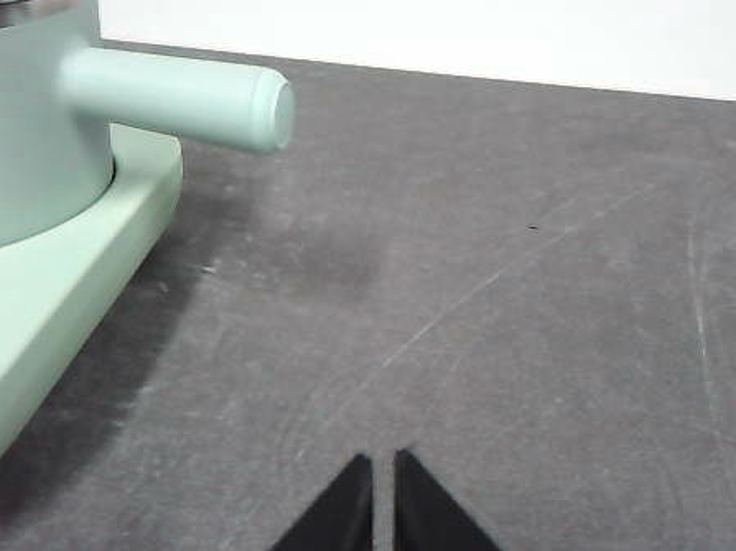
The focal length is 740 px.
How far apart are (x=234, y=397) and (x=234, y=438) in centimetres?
2.4

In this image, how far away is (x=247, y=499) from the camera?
26.2 cm

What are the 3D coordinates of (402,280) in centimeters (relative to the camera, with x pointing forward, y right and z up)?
(39.1, 1.8, -0.3)

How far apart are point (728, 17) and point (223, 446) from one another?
582mm

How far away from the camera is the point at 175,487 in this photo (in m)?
0.26

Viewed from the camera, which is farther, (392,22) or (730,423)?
(392,22)

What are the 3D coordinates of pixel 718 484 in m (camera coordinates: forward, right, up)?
(0.282, 0.135, -0.080)

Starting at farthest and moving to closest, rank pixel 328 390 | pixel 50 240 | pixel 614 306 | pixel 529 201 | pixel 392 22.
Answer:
pixel 392 22 → pixel 529 201 → pixel 614 306 → pixel 328 390 → pixel 50 240

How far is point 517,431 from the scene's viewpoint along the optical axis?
0.984ft

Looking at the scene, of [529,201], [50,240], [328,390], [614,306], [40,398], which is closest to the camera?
[40,398]

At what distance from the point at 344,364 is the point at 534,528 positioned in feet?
0.36

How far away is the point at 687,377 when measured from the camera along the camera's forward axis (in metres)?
0.34

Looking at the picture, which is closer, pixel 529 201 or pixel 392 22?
pixel 529 201

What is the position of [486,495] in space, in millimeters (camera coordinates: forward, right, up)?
(270, 44, -81)

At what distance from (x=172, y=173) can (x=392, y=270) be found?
12.3 cm

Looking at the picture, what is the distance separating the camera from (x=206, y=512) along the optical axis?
0.26m

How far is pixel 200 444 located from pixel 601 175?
362mm

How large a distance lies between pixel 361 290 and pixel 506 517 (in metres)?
0.15

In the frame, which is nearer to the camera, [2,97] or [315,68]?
[2,97]

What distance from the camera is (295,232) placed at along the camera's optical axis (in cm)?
42.6

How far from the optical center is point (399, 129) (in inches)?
22.64

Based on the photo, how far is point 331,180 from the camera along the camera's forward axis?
488 mm

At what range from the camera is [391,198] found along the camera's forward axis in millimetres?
473
